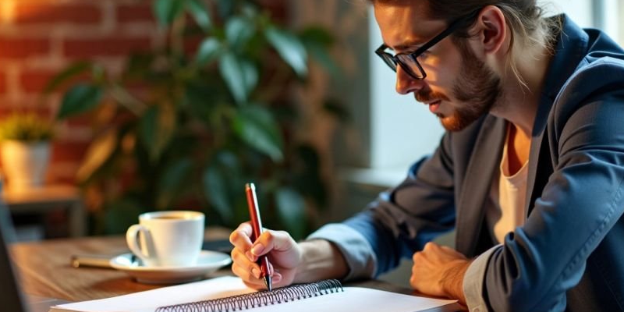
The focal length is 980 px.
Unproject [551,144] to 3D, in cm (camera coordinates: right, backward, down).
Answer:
(32, -132, -2)

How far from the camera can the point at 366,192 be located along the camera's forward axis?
9.20 ft

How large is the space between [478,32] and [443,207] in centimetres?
41

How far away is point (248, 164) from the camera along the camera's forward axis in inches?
121

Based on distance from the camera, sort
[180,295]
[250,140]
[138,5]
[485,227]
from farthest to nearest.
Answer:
1. [138,5]
2. [250,140]
3. [485,227]
4. [180,295]

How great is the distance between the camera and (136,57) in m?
3.06

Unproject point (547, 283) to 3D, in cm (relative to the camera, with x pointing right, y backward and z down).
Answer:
(27, -113, 15)

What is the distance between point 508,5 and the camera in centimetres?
142

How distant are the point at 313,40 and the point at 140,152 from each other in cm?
65

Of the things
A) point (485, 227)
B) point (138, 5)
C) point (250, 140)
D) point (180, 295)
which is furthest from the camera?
point (138, 5)

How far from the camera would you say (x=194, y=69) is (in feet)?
9.36

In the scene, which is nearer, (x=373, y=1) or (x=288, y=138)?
(x=373, y=1)

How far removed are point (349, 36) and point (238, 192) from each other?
23.6 inches

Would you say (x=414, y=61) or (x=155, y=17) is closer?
(x=414, y=61)

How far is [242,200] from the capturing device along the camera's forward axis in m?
2.88

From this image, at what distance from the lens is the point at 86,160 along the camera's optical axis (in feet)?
10.5

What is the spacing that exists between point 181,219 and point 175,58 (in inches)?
61.7

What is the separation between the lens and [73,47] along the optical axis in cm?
324

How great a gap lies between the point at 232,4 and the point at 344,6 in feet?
1.21

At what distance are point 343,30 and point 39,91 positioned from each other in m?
1.02

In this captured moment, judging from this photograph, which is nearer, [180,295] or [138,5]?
[180,295]

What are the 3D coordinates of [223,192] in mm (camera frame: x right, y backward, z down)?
(-255, -2818, 104)

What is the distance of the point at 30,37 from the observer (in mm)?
3189
